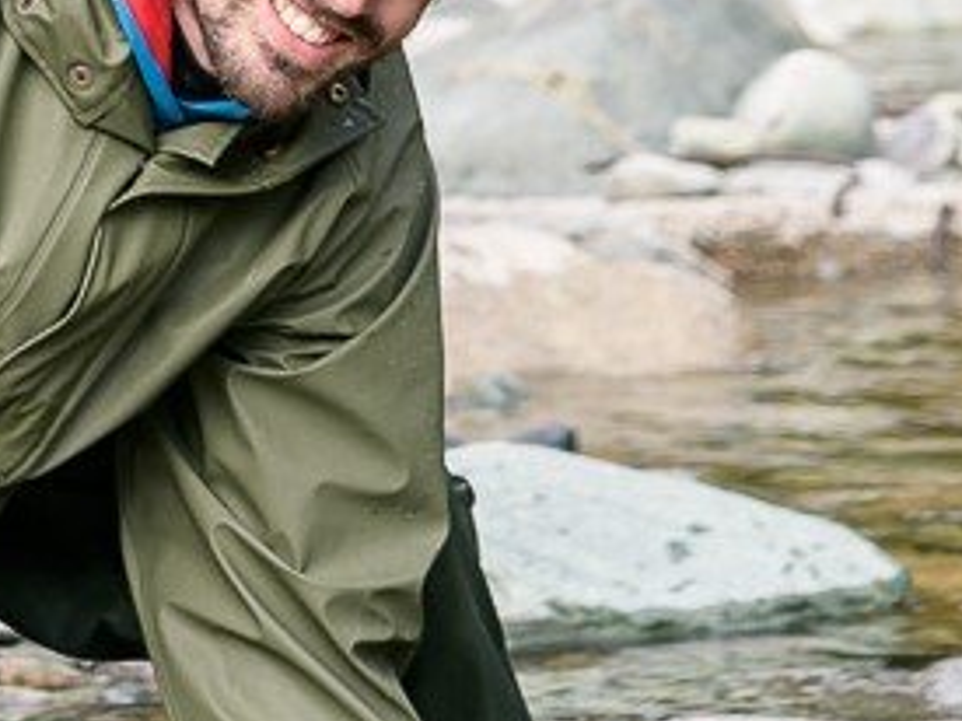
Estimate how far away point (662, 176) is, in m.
10.039
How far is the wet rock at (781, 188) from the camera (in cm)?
1004.7
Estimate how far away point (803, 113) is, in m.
10.547
